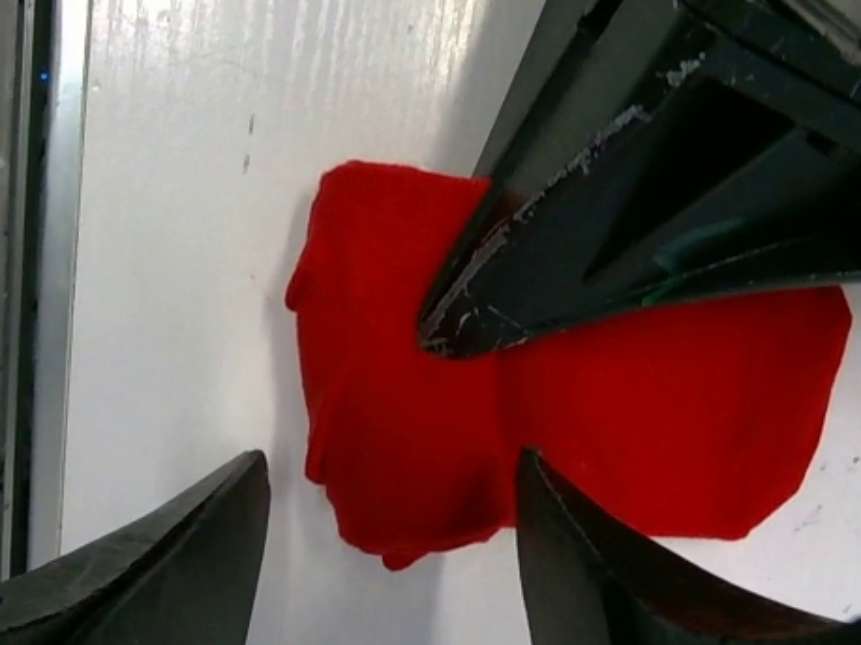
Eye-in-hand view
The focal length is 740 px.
Query: Give the lateral move that would center the gripper on the red sock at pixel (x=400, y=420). No need to be exact.
Result: Right: 2 mm
Query: How far to go forward till I'm level with the red sock? No need to be exact.
Result: Approximately 13 mm
